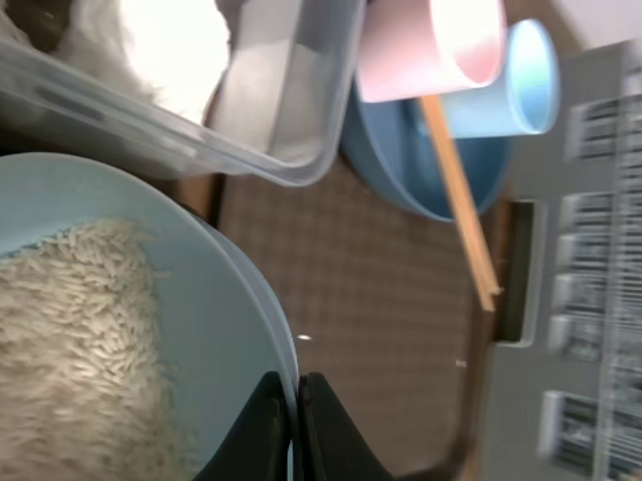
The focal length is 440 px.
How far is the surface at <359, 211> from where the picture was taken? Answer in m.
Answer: 0.32 meters or so.
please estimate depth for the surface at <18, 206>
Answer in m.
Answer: It's about 0.11 meters away.
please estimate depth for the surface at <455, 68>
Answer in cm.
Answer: I'd say 24 centimeters.
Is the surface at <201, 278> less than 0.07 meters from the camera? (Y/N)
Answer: N
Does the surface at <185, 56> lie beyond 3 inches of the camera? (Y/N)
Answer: Y
